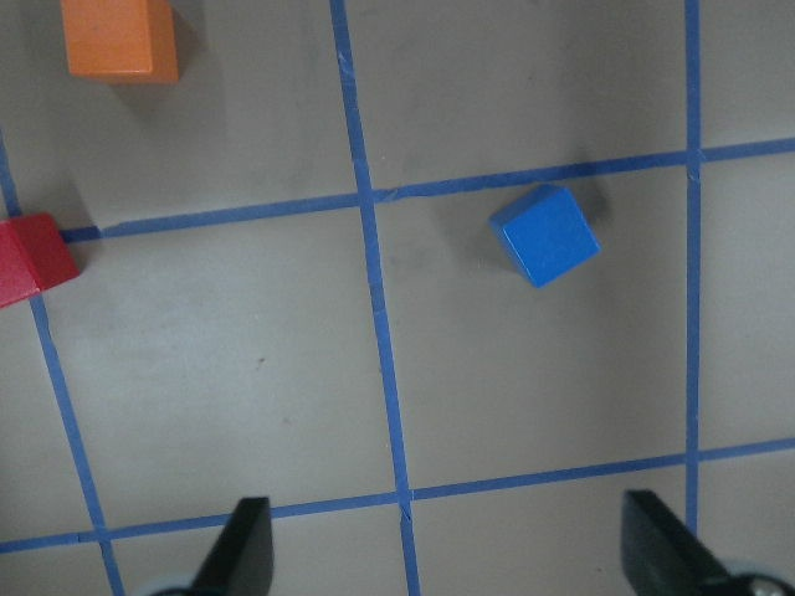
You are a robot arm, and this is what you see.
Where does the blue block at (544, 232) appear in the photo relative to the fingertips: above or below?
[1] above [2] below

[1] above

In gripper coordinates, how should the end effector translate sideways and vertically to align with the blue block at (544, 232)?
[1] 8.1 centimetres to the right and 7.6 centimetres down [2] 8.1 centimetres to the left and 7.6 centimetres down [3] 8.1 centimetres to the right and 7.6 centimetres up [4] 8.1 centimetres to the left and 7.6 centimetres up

[3] 8.1 centimetres to the right and 7.6 centimetres up

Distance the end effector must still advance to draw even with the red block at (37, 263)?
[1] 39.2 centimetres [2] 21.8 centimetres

[2] 21.8 centimetres

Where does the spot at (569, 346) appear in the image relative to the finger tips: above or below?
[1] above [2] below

[1] above

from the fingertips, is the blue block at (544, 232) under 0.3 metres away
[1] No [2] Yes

[2] Yes

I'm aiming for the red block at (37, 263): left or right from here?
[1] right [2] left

[2] left

